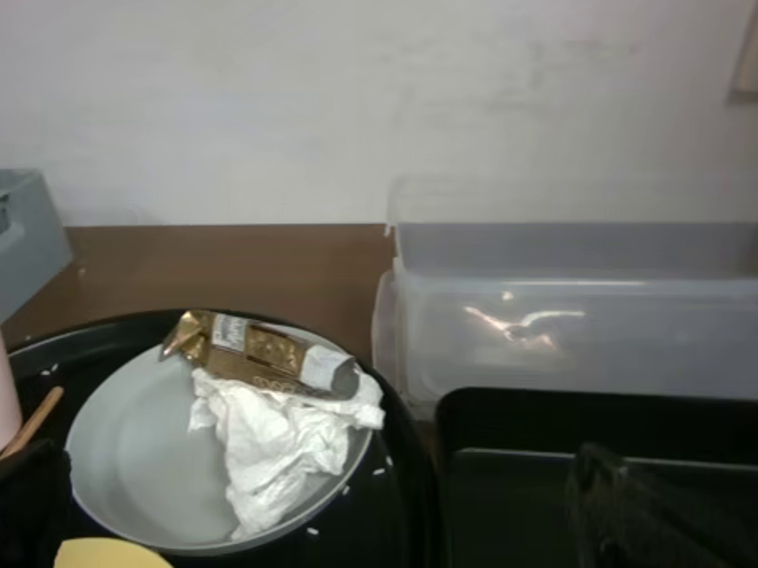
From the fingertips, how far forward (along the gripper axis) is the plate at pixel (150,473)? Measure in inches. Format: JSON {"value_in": 6.4}
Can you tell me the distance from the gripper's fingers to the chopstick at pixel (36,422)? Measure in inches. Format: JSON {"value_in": 12.7}
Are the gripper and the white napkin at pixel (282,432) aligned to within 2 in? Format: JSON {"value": false}
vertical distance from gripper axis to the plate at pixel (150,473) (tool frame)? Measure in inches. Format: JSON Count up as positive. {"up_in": -6.5}
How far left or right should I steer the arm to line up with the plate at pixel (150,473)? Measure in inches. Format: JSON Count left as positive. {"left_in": 3.9}
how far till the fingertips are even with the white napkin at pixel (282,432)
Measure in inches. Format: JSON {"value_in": 6.1}
